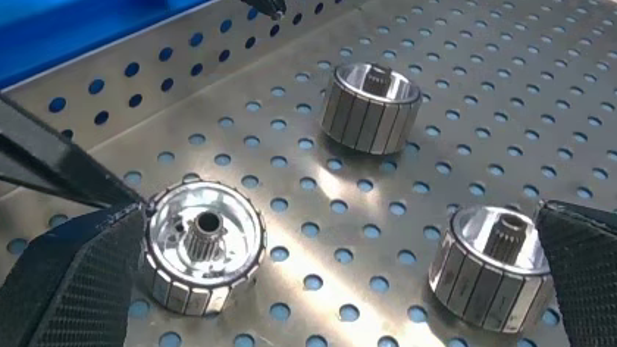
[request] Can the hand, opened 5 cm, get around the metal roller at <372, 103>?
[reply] yes
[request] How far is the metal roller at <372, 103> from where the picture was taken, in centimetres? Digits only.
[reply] 22.4
